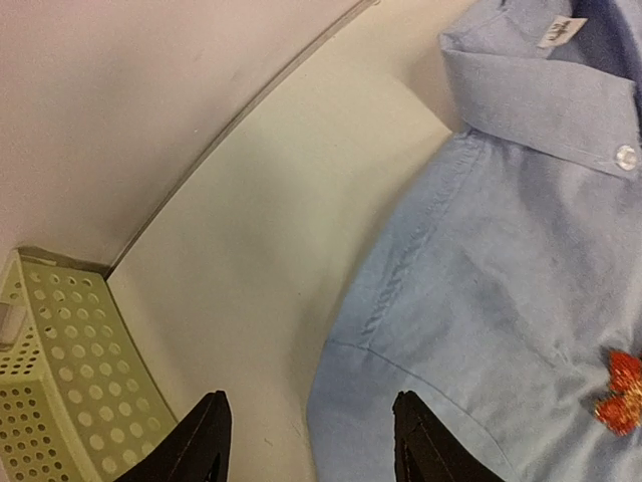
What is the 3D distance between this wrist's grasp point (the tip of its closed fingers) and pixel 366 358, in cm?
7.3

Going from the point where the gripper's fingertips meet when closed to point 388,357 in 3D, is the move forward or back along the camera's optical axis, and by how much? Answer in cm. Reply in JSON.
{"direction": "forward", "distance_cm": 6.3}

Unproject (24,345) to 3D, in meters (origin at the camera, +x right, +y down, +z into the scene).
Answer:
(-0.275, 0.106, 0.237)

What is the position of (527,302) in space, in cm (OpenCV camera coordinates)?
(10.0, 3.1, 13.5)

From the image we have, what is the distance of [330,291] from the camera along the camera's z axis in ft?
0.585

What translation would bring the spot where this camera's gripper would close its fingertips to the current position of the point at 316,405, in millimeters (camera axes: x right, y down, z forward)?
(3, 35, 70)

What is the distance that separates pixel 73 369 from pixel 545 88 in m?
0.290

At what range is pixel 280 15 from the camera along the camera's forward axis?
0.635 ft

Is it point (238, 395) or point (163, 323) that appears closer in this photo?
point (238, 395)

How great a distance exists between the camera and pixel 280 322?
0.616ft

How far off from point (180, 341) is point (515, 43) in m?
0.285

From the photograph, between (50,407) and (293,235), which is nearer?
(293,235)

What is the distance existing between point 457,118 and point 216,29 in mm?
150

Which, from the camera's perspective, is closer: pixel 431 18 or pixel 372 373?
pixel 372 373

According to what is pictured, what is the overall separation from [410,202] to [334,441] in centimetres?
12.8

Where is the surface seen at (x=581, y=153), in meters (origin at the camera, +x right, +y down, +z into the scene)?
(0.129, -0.039, 0.125)

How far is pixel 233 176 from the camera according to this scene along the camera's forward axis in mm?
217

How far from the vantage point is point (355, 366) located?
0.161 metres

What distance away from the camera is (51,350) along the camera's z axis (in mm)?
156

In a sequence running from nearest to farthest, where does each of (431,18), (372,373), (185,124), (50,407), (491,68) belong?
(491,68), (372,373), (431,18), (185,124), (50,407)

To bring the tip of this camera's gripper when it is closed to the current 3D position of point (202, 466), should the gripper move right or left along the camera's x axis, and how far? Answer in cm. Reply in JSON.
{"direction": "left", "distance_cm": 2.5}

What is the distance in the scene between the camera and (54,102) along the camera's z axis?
14.3 cm

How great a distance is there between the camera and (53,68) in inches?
5.07

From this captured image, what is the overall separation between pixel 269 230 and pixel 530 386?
16.4 cm

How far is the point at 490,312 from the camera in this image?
0.141 m

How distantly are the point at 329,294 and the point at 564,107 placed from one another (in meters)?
0.149

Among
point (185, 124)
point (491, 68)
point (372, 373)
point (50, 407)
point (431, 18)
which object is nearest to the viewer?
point (491, 68)
